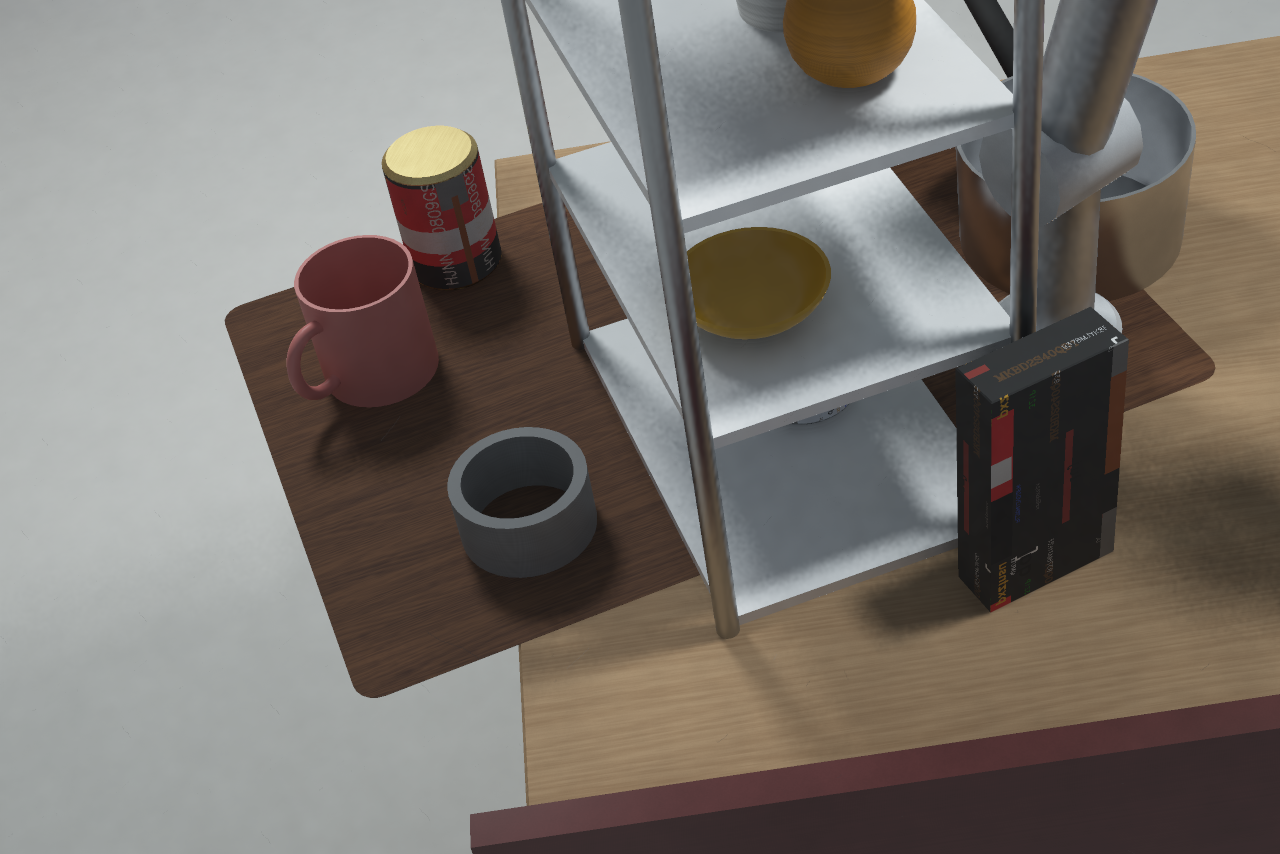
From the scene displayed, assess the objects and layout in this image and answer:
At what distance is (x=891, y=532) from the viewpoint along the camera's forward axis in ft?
3.931

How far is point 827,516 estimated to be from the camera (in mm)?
1216

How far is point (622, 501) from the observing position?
49.69 inches

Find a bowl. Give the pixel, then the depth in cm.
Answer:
(756,281), 114.4 cm

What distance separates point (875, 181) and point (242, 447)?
125.4 cm

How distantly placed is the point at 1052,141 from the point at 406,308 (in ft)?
1.540

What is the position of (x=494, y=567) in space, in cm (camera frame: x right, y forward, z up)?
(-9.6, 122.3, -9.3)

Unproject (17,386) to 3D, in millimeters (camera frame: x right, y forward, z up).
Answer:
(-812, 2410, 53)

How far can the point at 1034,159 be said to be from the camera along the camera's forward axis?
3.251ft

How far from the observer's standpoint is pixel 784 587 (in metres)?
1.176

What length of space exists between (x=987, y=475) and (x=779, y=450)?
0.221 m

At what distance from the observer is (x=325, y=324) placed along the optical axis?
131.4cm

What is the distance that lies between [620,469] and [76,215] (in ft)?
5.377

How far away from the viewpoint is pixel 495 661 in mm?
1974

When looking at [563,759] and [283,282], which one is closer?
[563,759]

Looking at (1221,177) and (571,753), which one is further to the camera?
(1221,177)

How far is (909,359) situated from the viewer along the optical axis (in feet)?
3.549

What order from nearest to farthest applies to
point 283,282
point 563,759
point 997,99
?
point 997,99 → point 563,759 → point 283,282
